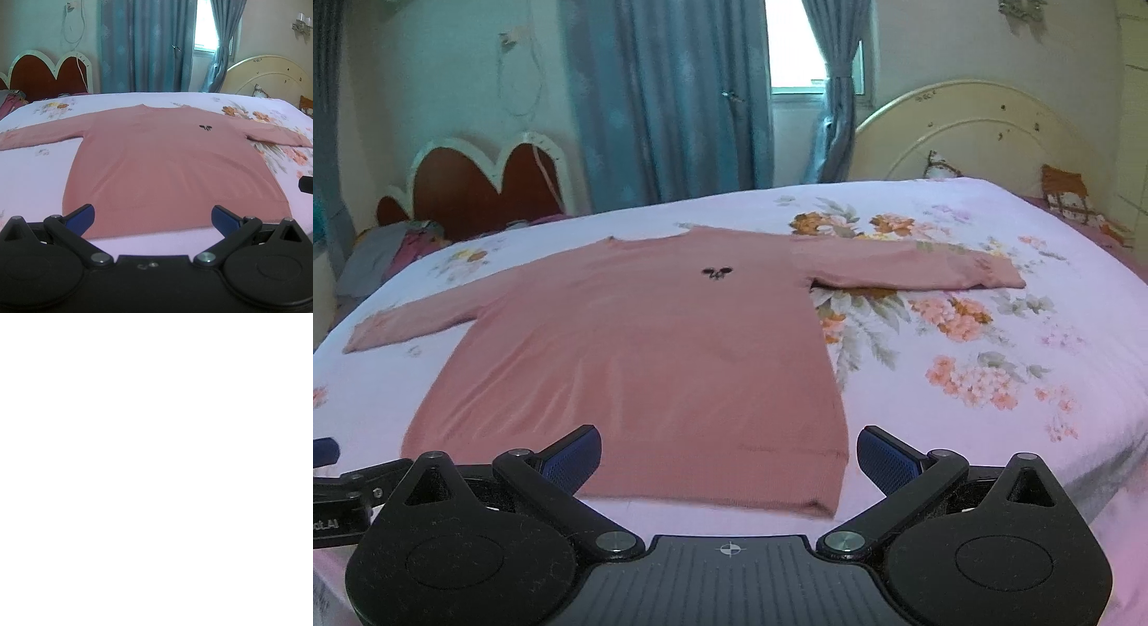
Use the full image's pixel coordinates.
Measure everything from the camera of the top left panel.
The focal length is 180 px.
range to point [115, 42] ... 139.1cm
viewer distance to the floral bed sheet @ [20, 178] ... 35.2cm
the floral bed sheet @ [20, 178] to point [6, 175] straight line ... 6.2cm
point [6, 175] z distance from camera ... 35.4cm
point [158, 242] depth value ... 26.7cm
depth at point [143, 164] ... 42.2cm
